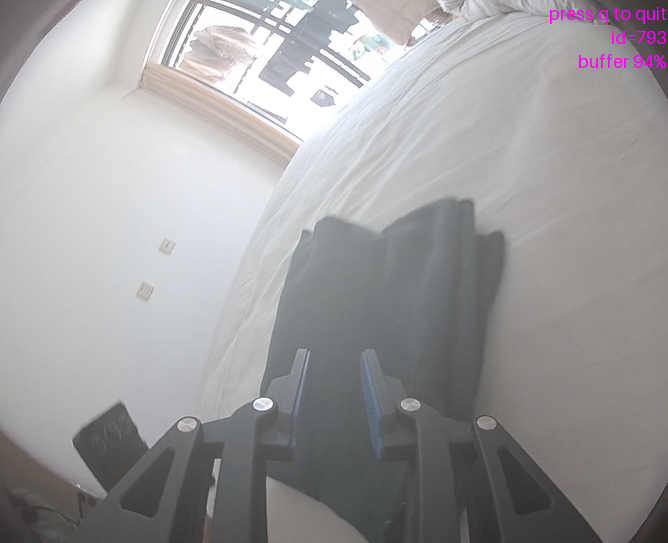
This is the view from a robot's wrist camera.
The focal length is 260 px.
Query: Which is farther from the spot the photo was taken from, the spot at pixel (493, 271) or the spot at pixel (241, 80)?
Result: The spot at pixel (241, 80)
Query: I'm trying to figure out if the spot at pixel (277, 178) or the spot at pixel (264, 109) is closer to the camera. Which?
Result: The spot at pixel (277, 178)
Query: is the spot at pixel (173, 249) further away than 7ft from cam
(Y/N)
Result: N
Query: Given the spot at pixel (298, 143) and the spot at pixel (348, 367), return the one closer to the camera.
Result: The spot at pixel (348, 367)
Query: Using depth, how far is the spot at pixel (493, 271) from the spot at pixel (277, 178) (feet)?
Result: 7.7ft
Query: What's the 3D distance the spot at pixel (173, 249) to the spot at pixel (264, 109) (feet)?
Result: 7.6ft
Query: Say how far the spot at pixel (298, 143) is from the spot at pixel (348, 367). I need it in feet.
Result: 7.8ft
